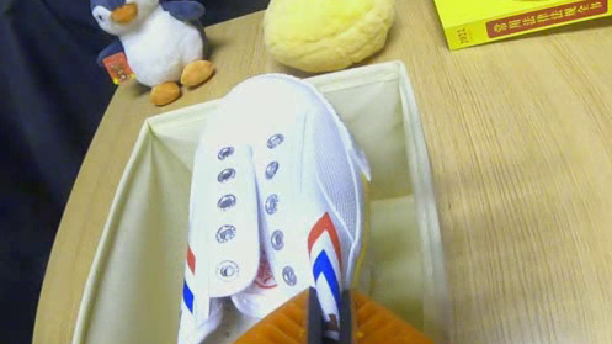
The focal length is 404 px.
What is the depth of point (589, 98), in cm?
37.1
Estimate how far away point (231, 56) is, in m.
0.627
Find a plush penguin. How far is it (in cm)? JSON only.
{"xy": [150, 33], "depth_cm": 52.1}
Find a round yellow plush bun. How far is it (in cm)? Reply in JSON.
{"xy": [329, 16], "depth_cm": 44.2}
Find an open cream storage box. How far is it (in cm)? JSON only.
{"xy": [116, 262], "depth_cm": 23.5}
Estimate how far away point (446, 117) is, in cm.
41.7
